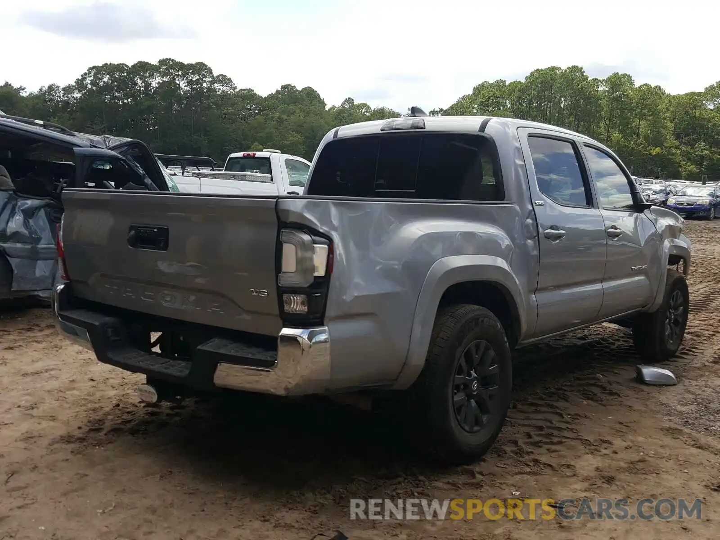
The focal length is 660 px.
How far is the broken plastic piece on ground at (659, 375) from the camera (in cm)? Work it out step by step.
Opposite edges: (636, 374), (676, 378)
True size ~ 31.8 cm
Apparent size = sqrt((676 - 636)**2 + (378 - 374)**2) = 40 px
Distance from the camera = focal length * true size / apparent size = 660 * 31.8 / 40 = 524.7 cm
